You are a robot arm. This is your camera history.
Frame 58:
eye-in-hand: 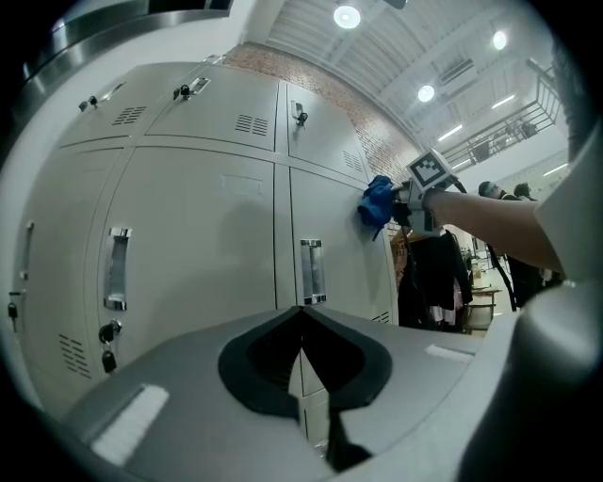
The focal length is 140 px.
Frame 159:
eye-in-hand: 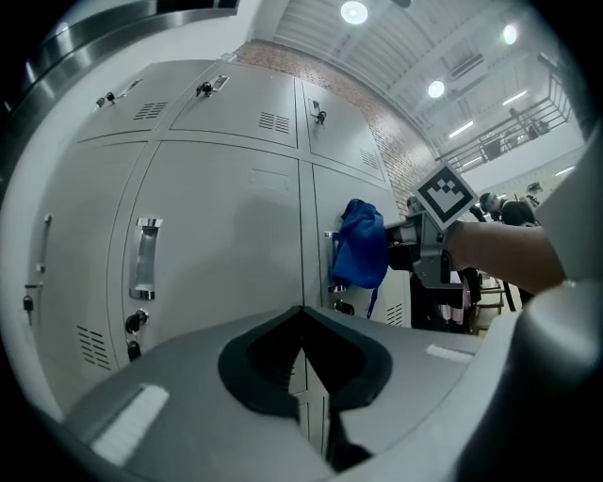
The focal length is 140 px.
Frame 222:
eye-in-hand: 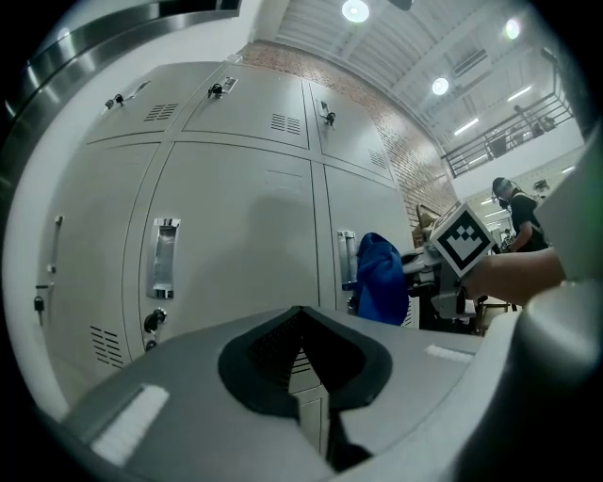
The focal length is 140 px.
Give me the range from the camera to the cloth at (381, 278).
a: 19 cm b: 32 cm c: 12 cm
a
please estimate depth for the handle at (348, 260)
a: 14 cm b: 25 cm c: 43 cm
b
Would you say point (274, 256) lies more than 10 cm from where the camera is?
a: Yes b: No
a
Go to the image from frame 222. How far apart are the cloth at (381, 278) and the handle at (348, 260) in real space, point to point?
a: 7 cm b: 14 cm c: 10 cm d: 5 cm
a
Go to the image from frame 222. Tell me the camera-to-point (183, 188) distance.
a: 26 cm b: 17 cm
b
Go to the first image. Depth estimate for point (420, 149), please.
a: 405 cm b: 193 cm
a
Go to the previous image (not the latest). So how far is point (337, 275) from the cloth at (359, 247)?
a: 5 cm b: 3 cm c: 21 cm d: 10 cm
a
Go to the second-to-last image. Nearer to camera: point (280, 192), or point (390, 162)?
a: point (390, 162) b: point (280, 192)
b
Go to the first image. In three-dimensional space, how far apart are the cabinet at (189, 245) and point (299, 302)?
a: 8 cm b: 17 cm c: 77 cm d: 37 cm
b
